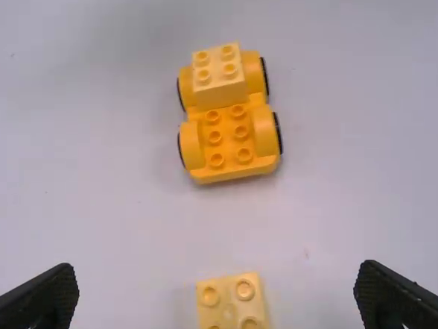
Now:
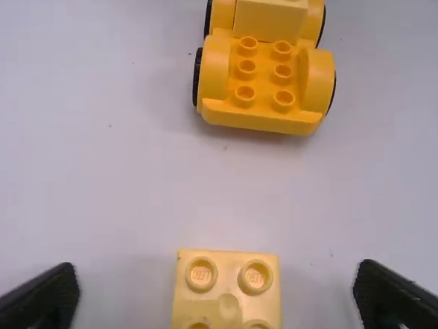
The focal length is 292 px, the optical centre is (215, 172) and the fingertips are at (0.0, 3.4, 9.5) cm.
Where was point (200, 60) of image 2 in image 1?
[180, 143]
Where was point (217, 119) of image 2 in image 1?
[204, 181]
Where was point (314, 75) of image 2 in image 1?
[260, 129]
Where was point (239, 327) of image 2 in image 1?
[239, 323]
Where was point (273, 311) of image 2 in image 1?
[259, 309]
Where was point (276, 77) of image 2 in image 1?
[236, 138]
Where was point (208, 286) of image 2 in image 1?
[215, 302]
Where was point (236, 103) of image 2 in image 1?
[213, 167]
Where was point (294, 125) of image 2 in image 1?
[259, 169]
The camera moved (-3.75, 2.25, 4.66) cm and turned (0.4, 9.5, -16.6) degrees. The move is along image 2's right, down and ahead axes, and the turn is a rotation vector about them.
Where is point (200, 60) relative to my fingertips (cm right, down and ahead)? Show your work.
Match in image 1: (180, 143)
Lens distortion: small
Corrected for the turn = (180, 143) rotated by (-0.4, -9.5, 16.6) degrees = (140, 128)
Parallax in y = 128 - 60 = 68 px
Pixels from centre = 128 - 172 = -44 px
Depth = (focal length × move down - pixels from centre × move ahead) / parallax = (292 × 2.25 - (-44) × 4.66) / 68 = (657 - (-205.04)) / 68 = 862.04 / 68 = 12.7 cm
Right of the camera = (x - centre x) × depth / focal length = (200 - 215) × 12.7 / 292 = -0.7 cm
Down from the camera = (y - centre y) × depth / focal length = (60 - 172) × 12.7 / 292 = -4.9 cm
Offset = (right, down, depth) - fingertips = (-0.7, -4.9, 12.7) - (0.0, 3.4, 9.5) = (-0.7, -8.3, 3.2) cm
Between the fingers? no
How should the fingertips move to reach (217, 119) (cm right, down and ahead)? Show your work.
Match in image 1: (204, 181)
Lens distortion: small
Corrected for the turn = (204, 181) rotated by (-0.4, -9.5, 16.6) degrees = (153, 173)
Parallax in x = 153 - 217 = -64 px
Pixels from centre = 153 - 215 = -62 px
Depth = (focal length × move right - pixels from centre × move ahead) / parallax = (292 × (-3.75) - (-62) × 4.66) / (-64) = (-1095 - (-288.92)) / (-64) = -806.08 / (-64) = 12.6 cm
Right of the camera = (x - centre x) × depth / focal length = (217 - 215) × 12.6 / 292 = 0.1 cm
Down from the camera = (y - centre y) × depth / focal length = (119 - 172) × 12.6 / 292 = -2.3 cm
Offset = (right, down, depth) - fingertips = (0.1, -2.3, 12.6) - (0.0, 3.4, 9.5) = (0.1, -5.7, 3.1) cm
Between the fingers? no
